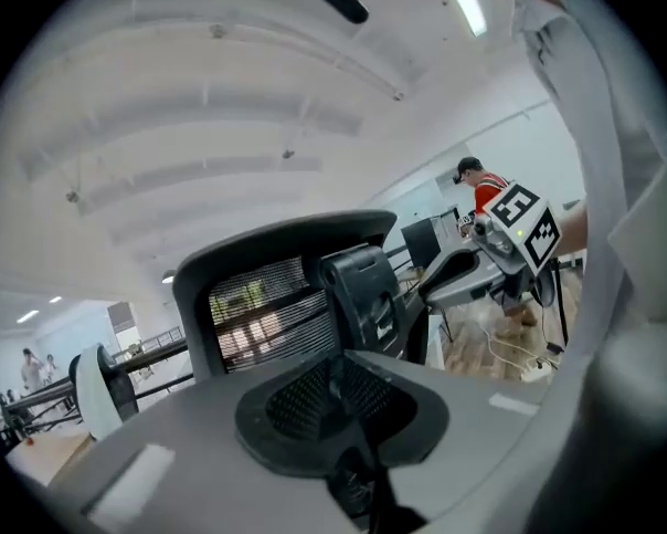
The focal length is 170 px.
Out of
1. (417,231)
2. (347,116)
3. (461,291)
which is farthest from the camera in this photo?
(347,116)

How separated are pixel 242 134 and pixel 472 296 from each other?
3574mm

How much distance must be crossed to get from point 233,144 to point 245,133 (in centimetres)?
30.8

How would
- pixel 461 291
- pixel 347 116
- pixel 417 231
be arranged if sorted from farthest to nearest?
pixel 347 116, pixel 417 231, pixel 461 291

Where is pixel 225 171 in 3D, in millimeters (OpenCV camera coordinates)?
(-2206, -1956, 2809)

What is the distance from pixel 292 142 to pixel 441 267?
3.747 metres

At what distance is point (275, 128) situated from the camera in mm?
2417

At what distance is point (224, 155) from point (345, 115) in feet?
7.864

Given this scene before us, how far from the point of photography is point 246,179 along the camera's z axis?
10.764 ft

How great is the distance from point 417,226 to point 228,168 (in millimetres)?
3591

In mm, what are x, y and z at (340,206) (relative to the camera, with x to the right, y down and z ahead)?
(201, -1721, 4547)

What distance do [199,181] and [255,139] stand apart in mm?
1439

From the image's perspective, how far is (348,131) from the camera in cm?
298.8

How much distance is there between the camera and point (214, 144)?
2140mm

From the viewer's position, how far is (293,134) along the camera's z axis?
265.8cm

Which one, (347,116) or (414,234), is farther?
(347,116)

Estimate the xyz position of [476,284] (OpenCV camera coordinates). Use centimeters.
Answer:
(16.3, 2.0, 15.5)

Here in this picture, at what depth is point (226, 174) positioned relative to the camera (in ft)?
9.420

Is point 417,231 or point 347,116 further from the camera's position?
point 347,116

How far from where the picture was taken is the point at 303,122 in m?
2.456

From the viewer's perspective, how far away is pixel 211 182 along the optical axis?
284.4 centimetres

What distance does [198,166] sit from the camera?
2.326 meters
